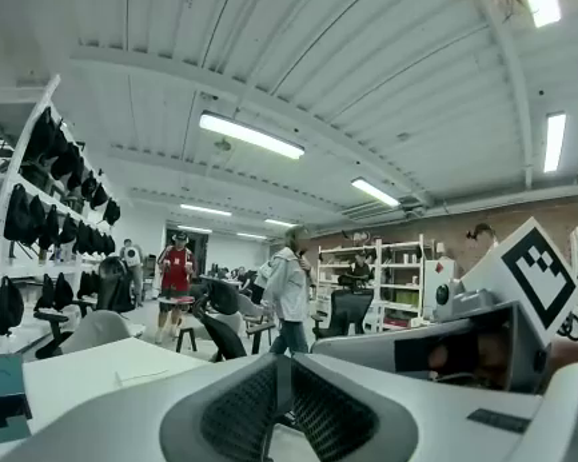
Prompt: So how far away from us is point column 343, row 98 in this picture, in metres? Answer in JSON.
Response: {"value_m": 1.931}

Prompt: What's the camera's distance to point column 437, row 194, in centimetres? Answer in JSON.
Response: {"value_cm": 371.1}

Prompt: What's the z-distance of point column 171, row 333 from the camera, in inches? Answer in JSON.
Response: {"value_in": 99.4}

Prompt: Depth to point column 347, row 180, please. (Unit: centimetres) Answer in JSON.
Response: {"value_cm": 369.8}

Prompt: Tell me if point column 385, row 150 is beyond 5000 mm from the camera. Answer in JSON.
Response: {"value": false}

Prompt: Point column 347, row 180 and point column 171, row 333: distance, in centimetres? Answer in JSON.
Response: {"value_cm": 395.1}

